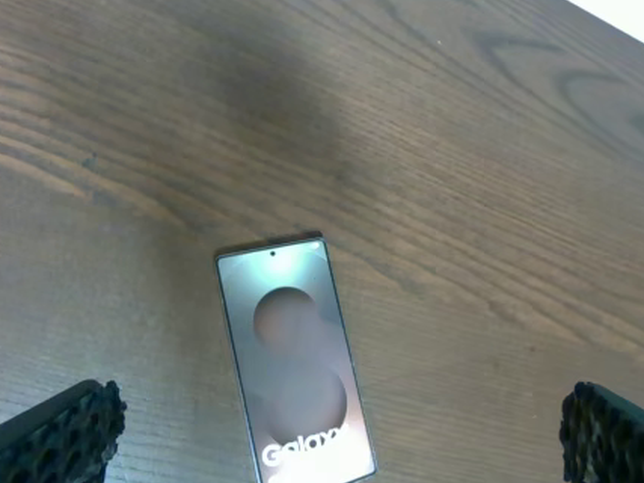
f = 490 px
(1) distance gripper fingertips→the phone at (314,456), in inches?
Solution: roughly 9.6 in
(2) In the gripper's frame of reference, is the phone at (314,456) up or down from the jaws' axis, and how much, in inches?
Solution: down 7.6 in
